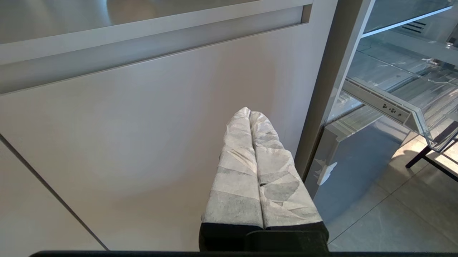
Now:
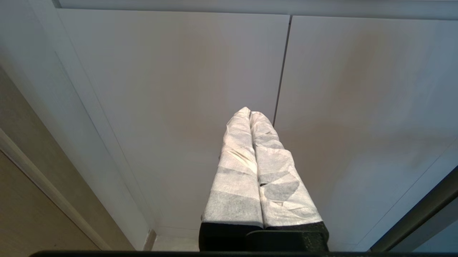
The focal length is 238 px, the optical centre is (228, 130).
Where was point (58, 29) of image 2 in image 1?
out of view
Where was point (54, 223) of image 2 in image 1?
out of view
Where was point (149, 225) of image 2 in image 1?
out of view
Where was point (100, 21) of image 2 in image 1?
out of view
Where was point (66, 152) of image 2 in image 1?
out of view
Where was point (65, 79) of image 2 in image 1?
out of view
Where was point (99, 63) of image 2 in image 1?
out of view
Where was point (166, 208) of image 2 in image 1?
out of view
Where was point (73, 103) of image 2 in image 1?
out of view
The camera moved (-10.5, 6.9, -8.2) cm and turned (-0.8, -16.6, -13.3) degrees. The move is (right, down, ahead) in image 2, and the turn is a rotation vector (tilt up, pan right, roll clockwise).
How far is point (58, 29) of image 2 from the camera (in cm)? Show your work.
Match in image 1: out of view, so can't triangulate
Depth ≈ 45.8 cm
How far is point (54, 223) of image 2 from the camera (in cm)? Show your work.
Match in image 1: out of view, so can't triangulate
Depth ≈ 54.2 cm
